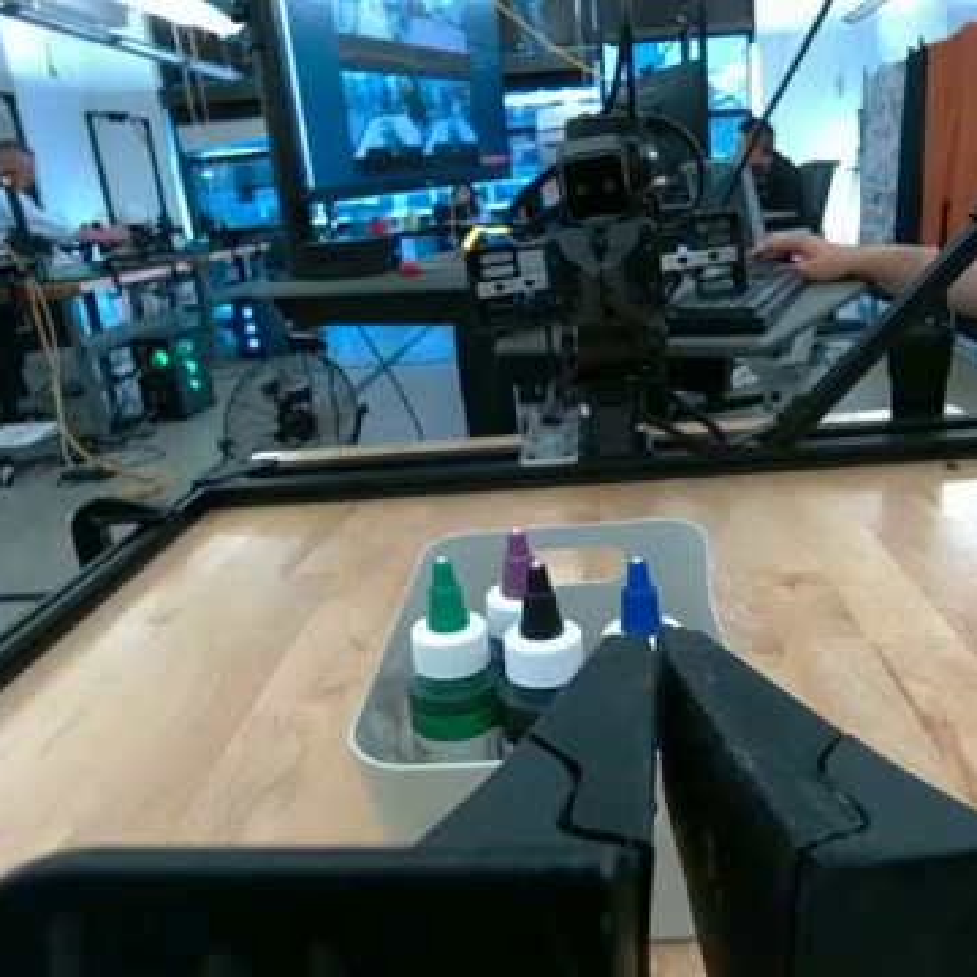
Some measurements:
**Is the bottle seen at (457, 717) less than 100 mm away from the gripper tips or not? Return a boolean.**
False

